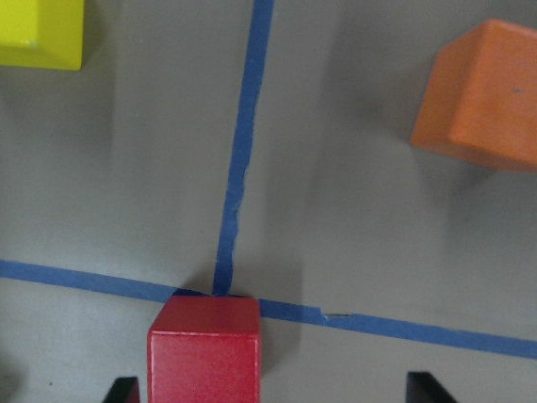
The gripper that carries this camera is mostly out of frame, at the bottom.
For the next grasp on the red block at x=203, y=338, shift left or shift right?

I'm going with left.

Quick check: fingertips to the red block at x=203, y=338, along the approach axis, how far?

Close to 2.9 centimetres.

